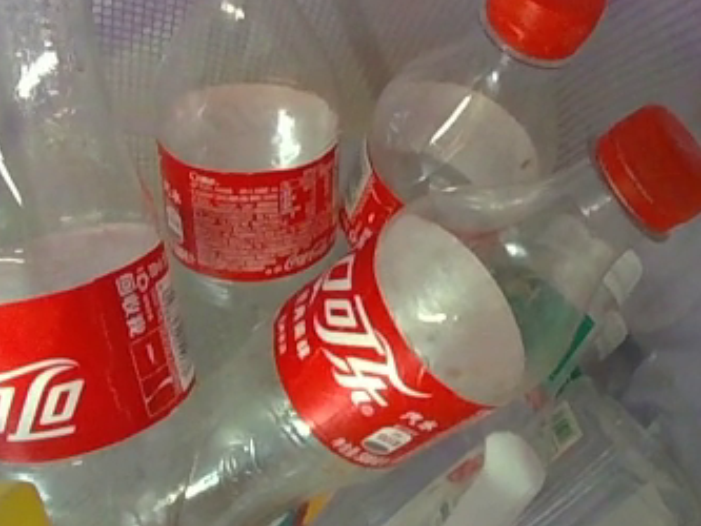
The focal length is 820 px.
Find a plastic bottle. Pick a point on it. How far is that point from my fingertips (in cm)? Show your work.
Where the fingertips would meet: pixel (427, 511), depth ≈ 9.3 cm
Plastic bottle: pixel (249, 114), depth ≈ 25.7 cm
Ahead = object depth - fingertip depth = 25.7 - 9.3 = 16.4 cm
Right of the fingertips ≈ -5.3 cm
Down from the fingertips ≈ -6.0 cm
Distance = √(ahead² + right² + down²) = √(16.4² + (-5.3)² + (-6.0)²) = 18.2 cm
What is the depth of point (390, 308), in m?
0.218
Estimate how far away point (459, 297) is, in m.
0.214
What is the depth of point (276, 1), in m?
0.251
